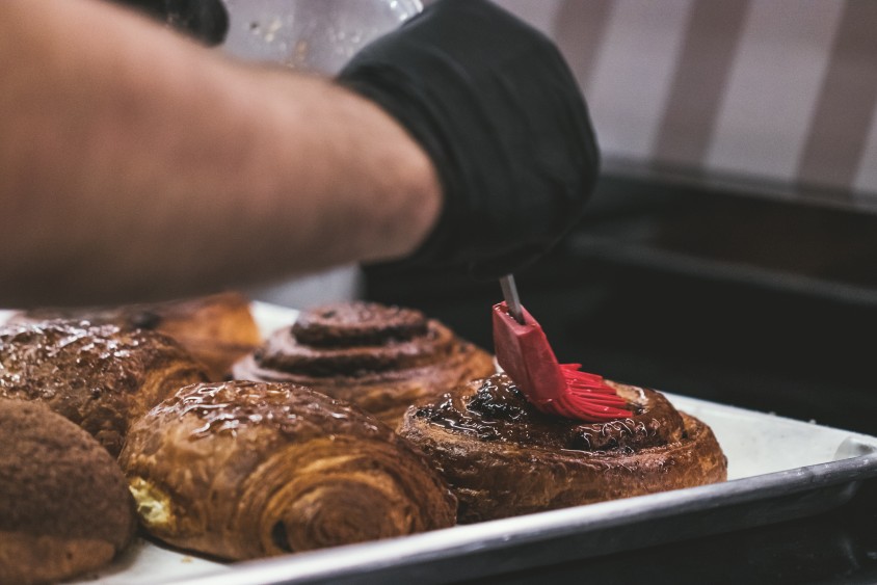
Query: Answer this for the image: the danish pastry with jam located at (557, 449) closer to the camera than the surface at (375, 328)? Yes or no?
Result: yes
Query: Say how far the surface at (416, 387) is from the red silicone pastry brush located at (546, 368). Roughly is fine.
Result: 12cm
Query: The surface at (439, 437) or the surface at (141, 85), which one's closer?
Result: the surface at (141, 85)
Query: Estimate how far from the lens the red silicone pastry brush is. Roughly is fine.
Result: 53cm
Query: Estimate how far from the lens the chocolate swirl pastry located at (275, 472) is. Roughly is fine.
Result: 49cm
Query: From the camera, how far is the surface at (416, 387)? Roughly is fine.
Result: 64cm
